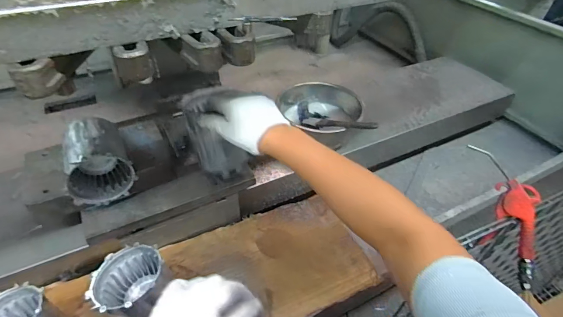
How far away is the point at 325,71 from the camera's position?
4.063 feet

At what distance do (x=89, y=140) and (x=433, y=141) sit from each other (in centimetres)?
82.6

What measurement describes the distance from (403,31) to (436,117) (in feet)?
1.74

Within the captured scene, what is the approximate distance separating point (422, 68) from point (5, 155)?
120.6 centimetres

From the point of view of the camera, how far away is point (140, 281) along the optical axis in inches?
19.45

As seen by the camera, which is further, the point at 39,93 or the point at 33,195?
the point at 33,195

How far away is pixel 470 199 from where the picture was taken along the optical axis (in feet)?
2.60

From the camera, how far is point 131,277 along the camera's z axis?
1.607 ft

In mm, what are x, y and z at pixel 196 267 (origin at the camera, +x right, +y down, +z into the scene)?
(-148, 188, 576)

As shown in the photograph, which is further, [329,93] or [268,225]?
[329,93]

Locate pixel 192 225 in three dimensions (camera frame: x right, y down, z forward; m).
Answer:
(-0.163, 0.123, 0.613)

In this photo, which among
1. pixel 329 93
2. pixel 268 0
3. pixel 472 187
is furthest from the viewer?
pixel 472 187

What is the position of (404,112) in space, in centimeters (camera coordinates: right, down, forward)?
(30.8, -11.5, 83.7)

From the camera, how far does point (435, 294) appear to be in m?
0.30

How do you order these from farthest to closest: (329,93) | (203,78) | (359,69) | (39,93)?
(359,69) > (203,78) > (329,93) > (39,93)

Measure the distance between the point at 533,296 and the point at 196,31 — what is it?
1610mm

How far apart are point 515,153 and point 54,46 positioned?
107.6 cm

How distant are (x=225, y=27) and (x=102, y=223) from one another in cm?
36.8

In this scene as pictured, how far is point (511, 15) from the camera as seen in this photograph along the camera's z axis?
1.14 m

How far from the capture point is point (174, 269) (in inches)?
22.15

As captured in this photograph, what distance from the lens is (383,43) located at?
1.35 metres

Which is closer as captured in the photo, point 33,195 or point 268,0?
point 268,0

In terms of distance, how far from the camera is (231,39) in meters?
0.33
